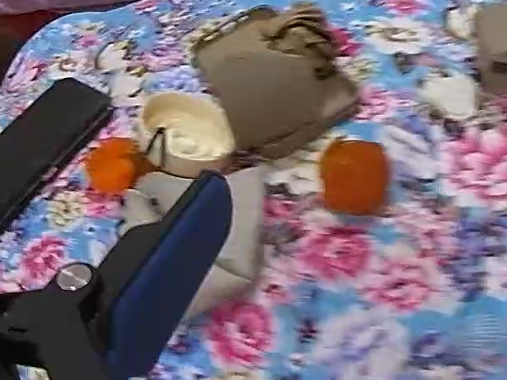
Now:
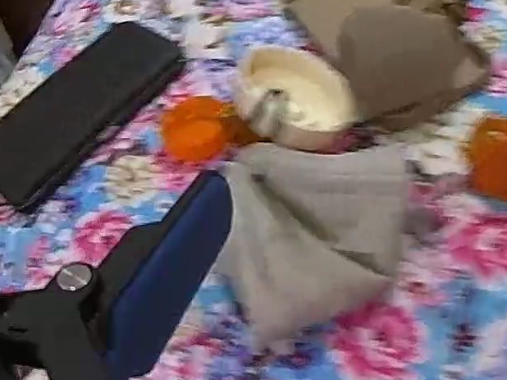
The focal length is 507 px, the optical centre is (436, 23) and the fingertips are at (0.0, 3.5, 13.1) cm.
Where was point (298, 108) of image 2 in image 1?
[192, 143]
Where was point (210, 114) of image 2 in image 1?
[125, 152]
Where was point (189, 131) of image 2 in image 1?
[111, 168]
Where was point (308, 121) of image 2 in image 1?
[201, 152]
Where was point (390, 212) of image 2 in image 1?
[251, 226]
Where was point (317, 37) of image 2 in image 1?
[213, 81]
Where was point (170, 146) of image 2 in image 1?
[95, 181]
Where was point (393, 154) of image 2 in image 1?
[256, 177]
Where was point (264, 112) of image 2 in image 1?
[154, 147]
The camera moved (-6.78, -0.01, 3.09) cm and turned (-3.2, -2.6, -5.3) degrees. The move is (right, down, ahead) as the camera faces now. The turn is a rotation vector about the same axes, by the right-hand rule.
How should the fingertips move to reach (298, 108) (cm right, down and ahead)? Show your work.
In image 1: (192, 143)
Lens distortion: too large to triangulate
Estimated depth ≈ 24.4 cm
Right of the camera ≈ -6.9 cm
Down from the camera ≈ 4.3 cm
From the fingertips = (right, down, depth) − fingertips = (-6.9, 4.3, 24.4) − (0.0, 3.5, 13.1) = (-6.9, 0.8, 11.3) cm
Is that point where the fingertips would close? no
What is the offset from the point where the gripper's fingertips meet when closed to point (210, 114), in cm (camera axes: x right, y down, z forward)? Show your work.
In image 1: (125, 152)
Lens distortion: too large to triangulate
Estimated depth ≈ 24.7 cm
Right of the camera ≈ -12.0 cm
Down from the camera ≈ 4.9 cm
From the fingertips = (right, down, depth) − fingertips = (-12.0, 4.9, 24.7) − (0.0, 3.5, 13.1) = (-12.0, 1.4, 11.6) cm
Is that point where the fingertips would close? no
